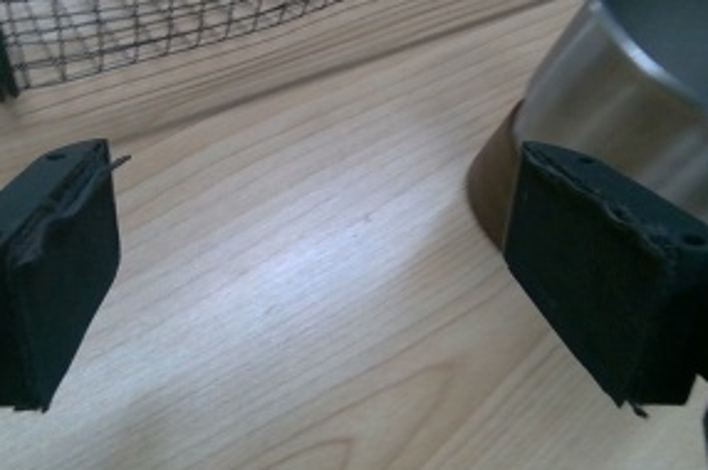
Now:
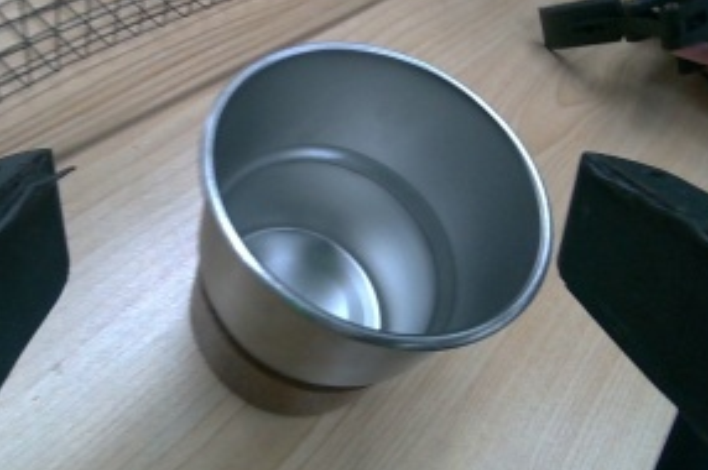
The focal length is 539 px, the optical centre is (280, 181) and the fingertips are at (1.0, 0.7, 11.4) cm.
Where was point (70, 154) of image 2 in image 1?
[351, 66]
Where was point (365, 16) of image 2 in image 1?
out of view
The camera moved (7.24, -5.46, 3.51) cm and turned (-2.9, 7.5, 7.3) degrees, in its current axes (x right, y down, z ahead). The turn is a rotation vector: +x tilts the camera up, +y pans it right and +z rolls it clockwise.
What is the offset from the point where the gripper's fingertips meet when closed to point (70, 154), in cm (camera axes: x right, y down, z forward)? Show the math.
Match in image 1: (351, 66)
Lens distortion: small
With the camera's turn undone = (351, 66) rotated by (2.9, -7.5, -7.3) degrees = (264, 34)
Parallax in x = 264 - 70 = 194 px
Pixels from centre = 264 - 280 = -16 px
Depth = (focal length * move right - pixels from centre * move ahead) / parallax = (539 * 7.24 - (-16) * 3.51) / 194 = (3902.36 - (-56.16)) / 194 = 3958.52 / 194 = 20.4 cm
Right of the camera = (x - centre x) * depth / focal length = (70 - 280) * 20.4 / 539 = -7.9 cm
Down from the camera = (y - centre y) * depth / focal length = (154 - 181) * 20.4 / 539 = -1.0 cm
Offset = (right, down, depth) - fingertips = (-7.9, -1.0, 20.4) - (1.0, 0.7, 11.4) = (-8.9, -1.7, 9.0) cm
Between the fingers? no
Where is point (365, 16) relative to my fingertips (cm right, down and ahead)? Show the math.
Match in image 1: out of view, so can't triangulate
Depth ≈ 28.8 cm
Right of the camera = (x - centre x) * depth / focal length = (365 - 280) * 28.8 / 539 = 4.5 cm
Down from the camera = (y - centre y) * depth / focal length = (16 - 181) * 28.8 / 539 = -8.8 cm
Offset = (right, down, depth) - fingertips = (4.5, -8.8, 28.8) - (1.0, 0.7, 11.4) = (3.5, -9.5, 17.4) cm
Between the fingers? no
